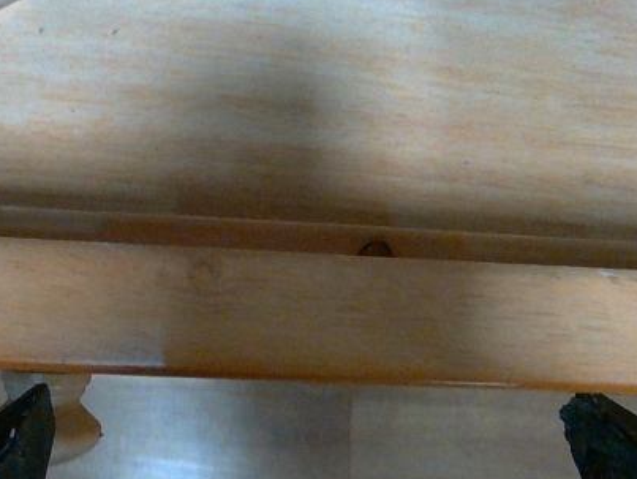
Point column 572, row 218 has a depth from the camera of 21 centimeters.
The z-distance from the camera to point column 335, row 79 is 20 centimeters.
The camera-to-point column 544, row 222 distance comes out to 20 centimeters.
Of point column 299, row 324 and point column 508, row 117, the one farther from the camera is point column 508, row 117.
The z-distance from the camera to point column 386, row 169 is 20 centimeters.
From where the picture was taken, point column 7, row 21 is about 18 centimeters away.
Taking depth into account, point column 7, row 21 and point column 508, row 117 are 16 centimeters apart.
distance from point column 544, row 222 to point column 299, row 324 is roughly 14 centimeters
